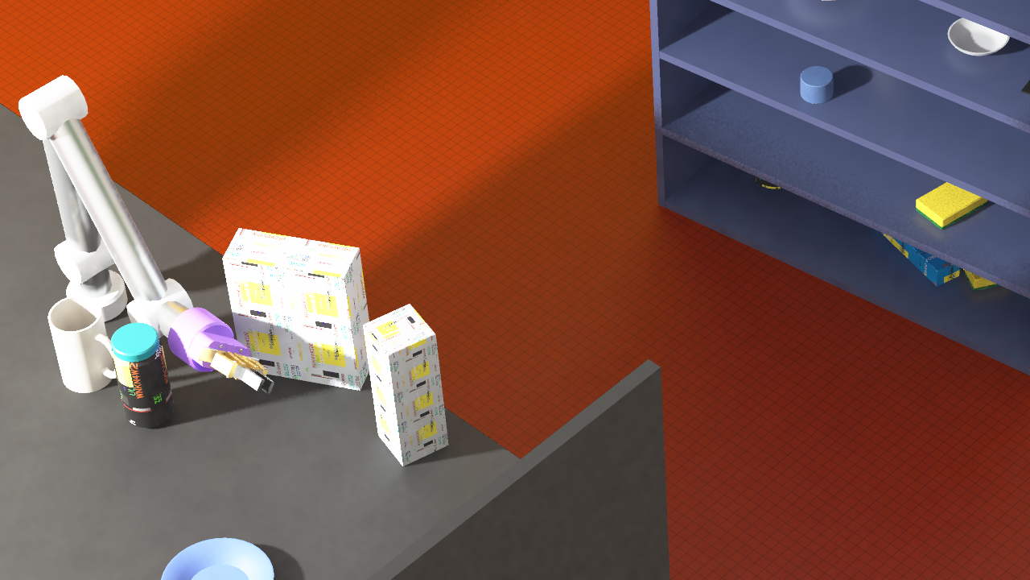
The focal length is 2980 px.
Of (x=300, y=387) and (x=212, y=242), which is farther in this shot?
(x=212, y=242)

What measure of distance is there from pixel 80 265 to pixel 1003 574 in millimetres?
1645

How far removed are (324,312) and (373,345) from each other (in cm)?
14.4

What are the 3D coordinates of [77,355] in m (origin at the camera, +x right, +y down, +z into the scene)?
(-0.578, 0.087, 3.937)

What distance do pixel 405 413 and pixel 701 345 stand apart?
147.9 centimetres

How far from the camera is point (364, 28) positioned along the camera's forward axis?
5897 mm

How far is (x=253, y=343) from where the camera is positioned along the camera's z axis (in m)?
3.953

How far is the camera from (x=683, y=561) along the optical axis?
4840mm

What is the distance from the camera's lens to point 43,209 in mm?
4261

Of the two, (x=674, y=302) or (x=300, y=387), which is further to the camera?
(x=674, y=302)

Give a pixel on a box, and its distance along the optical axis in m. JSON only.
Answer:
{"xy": [299, 306], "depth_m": 3.876}

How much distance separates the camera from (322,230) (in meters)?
5.474

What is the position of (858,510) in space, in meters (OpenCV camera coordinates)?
(0.564, 0.362, 4.895)

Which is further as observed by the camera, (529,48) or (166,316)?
(529,48)

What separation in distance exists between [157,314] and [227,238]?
1.554 m

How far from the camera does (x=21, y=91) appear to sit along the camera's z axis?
5824 mm

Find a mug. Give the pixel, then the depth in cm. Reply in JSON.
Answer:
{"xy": [81, 344], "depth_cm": 392.5}

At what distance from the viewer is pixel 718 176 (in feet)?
18.008

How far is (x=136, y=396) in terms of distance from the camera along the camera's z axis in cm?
388.3
